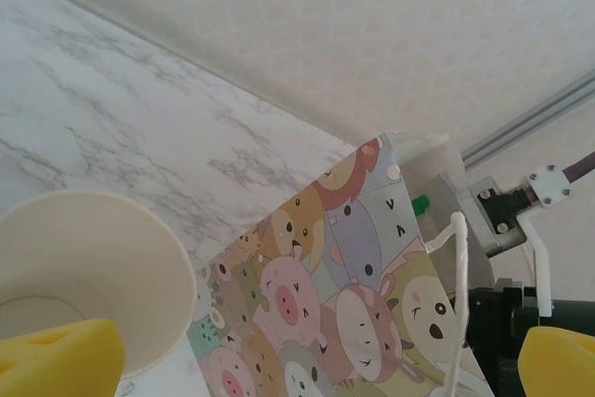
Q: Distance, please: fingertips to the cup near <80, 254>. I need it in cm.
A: 16.7
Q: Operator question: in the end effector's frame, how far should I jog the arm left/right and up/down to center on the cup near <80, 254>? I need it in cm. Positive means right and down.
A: -12.6, 4.4
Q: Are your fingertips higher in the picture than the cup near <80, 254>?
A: no
